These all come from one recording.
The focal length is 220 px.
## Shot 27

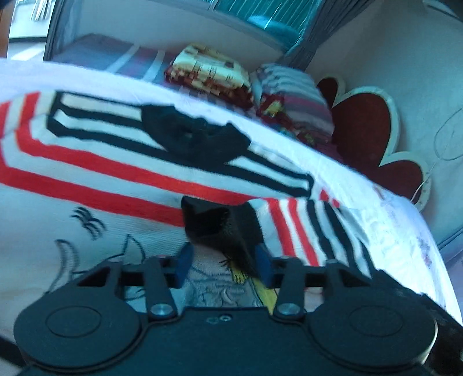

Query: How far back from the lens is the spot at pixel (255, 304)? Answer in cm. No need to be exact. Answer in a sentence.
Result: The spot at pixel (255, 304) appears at a camera distance of 16 centimeters.
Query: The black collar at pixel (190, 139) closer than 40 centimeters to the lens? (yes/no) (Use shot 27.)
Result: yes
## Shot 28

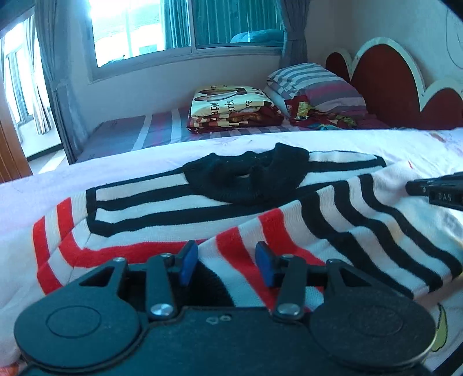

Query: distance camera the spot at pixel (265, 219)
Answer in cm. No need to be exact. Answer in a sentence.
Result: From the look of it, the spot at pixel (265, 219) is 17 centimeters from the camera.
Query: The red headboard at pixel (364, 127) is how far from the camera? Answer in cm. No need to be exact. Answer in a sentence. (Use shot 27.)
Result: In camera coordinates, the red headboard at pixel (364, 127) has a depth of 121 centimeters.
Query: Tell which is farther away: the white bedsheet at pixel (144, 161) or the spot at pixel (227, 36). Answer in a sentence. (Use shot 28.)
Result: Of the pair the white bedsheet at pixel (144, 161) and the spot at pixel (227, 36), the one farther out is the spot at pixel (227, 36).
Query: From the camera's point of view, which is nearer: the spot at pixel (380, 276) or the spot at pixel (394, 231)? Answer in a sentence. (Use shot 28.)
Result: The spot at pixel (380, 276) and the spot at pixel (394, 231) differ in depth, and the closer of them is the spot at pixel (380, 276).
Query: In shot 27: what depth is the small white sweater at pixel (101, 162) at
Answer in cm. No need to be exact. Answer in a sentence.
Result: The range from the camera to the small white sweater at pixel (101, 162) is 17 centimeters.
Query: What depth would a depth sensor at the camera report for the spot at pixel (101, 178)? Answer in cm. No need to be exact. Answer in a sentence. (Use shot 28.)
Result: The spot at pixel (101, 178) lies at roughly 25 centimeters from the camera.
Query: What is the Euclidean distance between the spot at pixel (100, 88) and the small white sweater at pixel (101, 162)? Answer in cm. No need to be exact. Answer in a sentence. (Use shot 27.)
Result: The straight-line distance between the spot at pixel (100, 88) and the small white sweater at pixel (101, 162) is 15 centimeters.
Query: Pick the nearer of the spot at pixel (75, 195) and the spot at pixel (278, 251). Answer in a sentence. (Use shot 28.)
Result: Between the spot at pixel (75, 195) and the spot at pixel (278, 251), the lens is nearest to the spot at pixel (278, 251).
